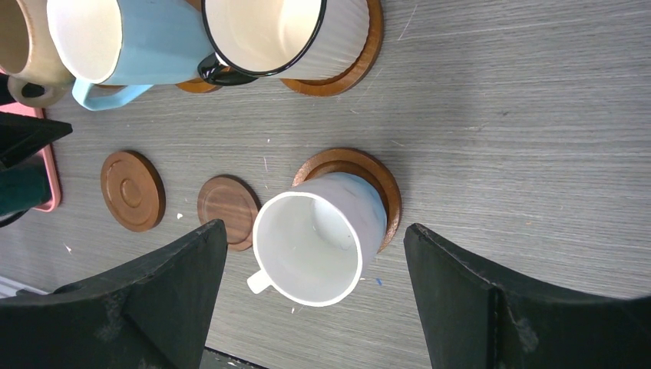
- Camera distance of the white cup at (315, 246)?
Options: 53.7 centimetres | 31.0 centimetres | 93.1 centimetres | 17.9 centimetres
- 31.0 centimetres
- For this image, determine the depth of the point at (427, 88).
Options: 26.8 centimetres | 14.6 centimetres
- 26.8 centimetres
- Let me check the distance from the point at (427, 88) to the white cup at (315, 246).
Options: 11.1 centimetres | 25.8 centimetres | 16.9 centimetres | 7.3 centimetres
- 16.9 centimetres
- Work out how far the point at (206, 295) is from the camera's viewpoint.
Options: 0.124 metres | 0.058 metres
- 0.124 metres
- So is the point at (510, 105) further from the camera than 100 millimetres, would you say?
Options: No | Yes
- Yes
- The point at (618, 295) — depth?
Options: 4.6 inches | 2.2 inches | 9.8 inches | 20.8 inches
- 9.8 inches
